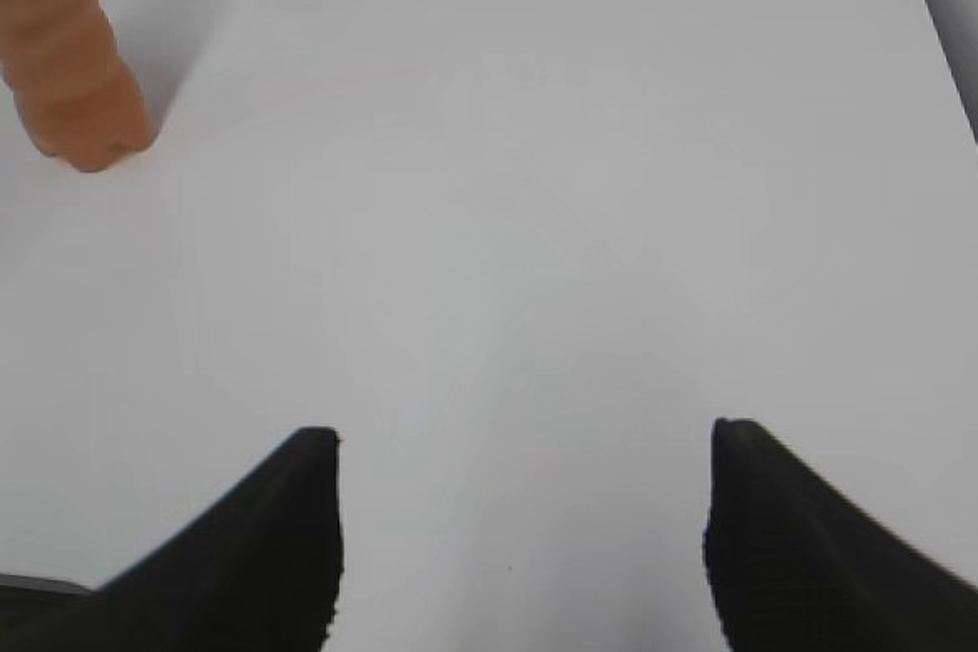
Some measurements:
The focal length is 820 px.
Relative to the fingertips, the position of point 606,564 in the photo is lower.
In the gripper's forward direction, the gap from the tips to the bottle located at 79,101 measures 32.8 cm.
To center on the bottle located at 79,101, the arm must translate left.
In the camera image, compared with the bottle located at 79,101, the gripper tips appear lower.
